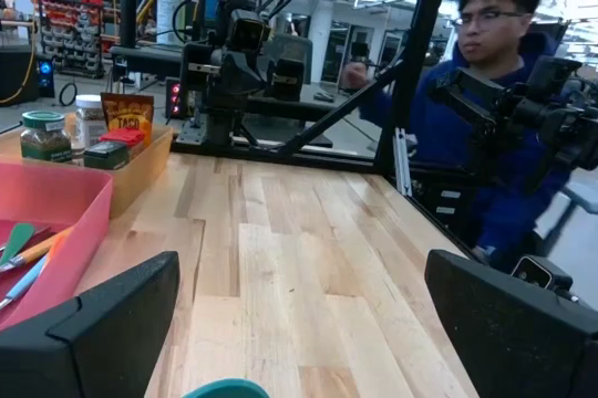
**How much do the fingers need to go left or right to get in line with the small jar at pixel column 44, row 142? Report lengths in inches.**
11.2 to the left

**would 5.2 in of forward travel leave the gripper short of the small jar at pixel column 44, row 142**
Yes

